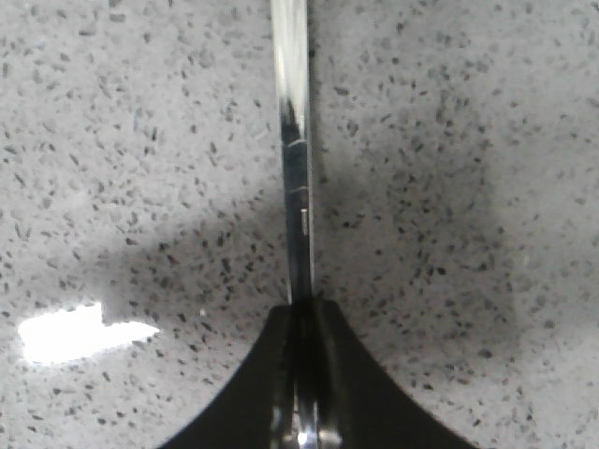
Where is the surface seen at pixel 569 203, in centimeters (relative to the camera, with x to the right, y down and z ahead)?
(7.2, -0.3, 12.3)

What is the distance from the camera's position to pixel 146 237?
0.391 ft

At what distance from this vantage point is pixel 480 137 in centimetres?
11.9

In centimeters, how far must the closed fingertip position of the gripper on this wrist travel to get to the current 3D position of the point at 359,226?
3.2

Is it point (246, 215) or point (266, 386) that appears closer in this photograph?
point (266, 386)

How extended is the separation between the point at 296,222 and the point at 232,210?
1.7 cm

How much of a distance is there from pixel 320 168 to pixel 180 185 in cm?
3.6

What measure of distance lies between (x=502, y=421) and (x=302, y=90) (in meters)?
0.11

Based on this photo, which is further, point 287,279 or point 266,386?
point 287,279

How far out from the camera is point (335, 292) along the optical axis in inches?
4.86

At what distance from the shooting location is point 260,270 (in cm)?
12.2

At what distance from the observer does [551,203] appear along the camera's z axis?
4.82 inches

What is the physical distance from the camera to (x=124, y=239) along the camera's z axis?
119mm

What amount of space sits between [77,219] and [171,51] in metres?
0.05

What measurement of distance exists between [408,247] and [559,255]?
0.134 feet

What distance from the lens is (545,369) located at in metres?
0.13

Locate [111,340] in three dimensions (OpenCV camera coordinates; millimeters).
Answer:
(-49, 34, 123)

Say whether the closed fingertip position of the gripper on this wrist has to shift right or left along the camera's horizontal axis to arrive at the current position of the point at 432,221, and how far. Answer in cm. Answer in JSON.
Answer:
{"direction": "right", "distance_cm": 3.3}

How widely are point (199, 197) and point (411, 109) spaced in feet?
0.19

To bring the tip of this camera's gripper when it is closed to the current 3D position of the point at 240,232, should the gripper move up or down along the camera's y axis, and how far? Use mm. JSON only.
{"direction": "up", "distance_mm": 27}

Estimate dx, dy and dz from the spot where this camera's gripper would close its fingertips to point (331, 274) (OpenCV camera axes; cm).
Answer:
(0.6, -1.6, 0.6)

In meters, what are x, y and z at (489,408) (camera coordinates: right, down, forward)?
(0.055, 0.055, 0.131)

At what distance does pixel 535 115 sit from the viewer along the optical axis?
11.9cm

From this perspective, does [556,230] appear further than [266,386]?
Yes

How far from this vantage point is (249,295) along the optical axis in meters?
0.12
